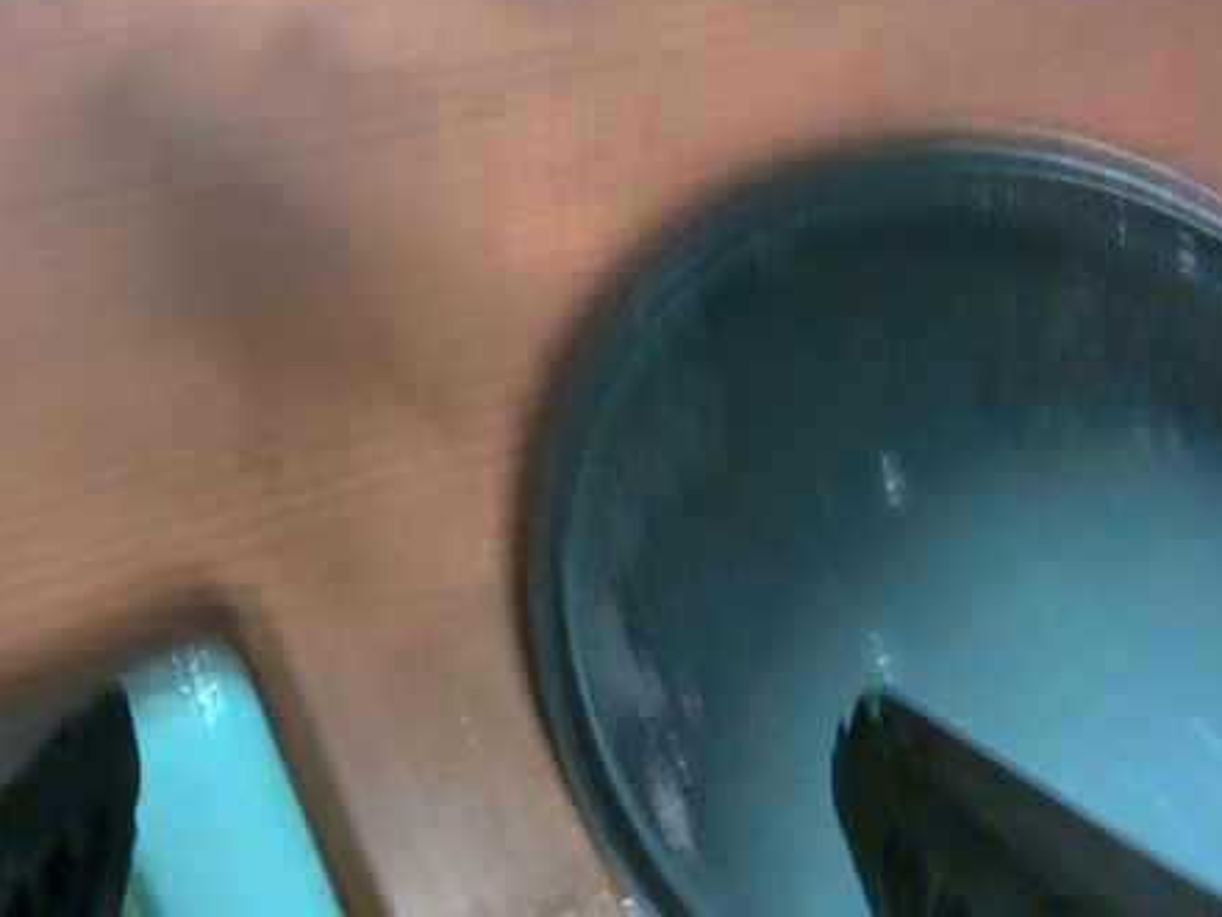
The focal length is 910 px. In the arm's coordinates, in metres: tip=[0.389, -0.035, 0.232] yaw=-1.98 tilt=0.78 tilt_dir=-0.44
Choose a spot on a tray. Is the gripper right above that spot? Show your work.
Tray: pixel (1037, 473)
Spot straight below the gripper: (476, 728)
Offset right in the picture ~ 0.216 m
Offset up in the picture ~ 0.094 m
Picture right, in the arm's axes = (cos(yaw), sin(yaw)) = (cos(-1.98), sin(-1.98)) = (-0.398, -0.917)
Picture up, in the arm's axes = (-sin(yaw), cos(yaw)) = (0.917, -0.398)
Move = offset right * picture right + offset up * picture up = 0.216 * (-0.398, -0.917) + 0.094 * (0.917, -0.398) = (0.000, -0.235) m
New position = tip + move = (0.389, -0.035) + (0.000, -0.235) = (0.389, -0.270) m
Length of the move = sqrt(0.000**2 + (-0.235)**2) = 0.235 m
Lined up (within 0.02 m)? 0.235 >= 0.02, so no
